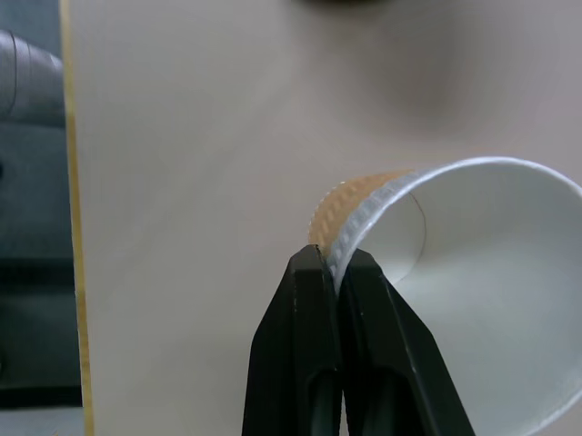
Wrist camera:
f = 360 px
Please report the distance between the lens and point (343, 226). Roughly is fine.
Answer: around 0.08 m
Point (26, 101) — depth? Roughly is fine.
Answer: around 0.36 m
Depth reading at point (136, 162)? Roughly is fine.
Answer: around 0.17 m
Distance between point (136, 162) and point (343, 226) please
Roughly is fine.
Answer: around 0.12 m
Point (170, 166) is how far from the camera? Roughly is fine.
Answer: around 0.17 m
